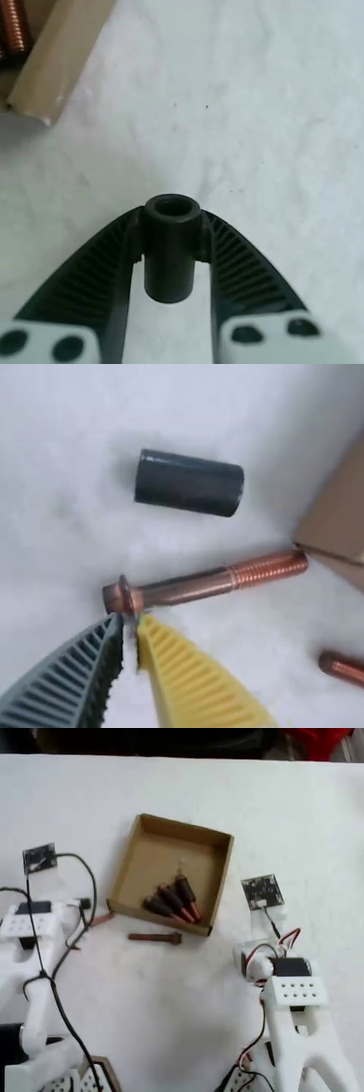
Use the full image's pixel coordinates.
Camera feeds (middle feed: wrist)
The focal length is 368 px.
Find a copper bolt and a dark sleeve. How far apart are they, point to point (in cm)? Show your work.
Copper bolt: pixel (206, 586), depth ≈ 13.4 cm
Dark sleeve: pixel (188, 482), depth ≈ 11.7 cm
Difference in the image plane ≈ 3.5 cm
Depth difference = 13.4 − 11.7 = 1.7 cm
Distance = √(difference in the image plane² + depth difference²) = √(3.5² + 1.7²) = 3.9 cm
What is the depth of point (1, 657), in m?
0.142
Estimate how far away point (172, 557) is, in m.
0.139
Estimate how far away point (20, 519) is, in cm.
13.3
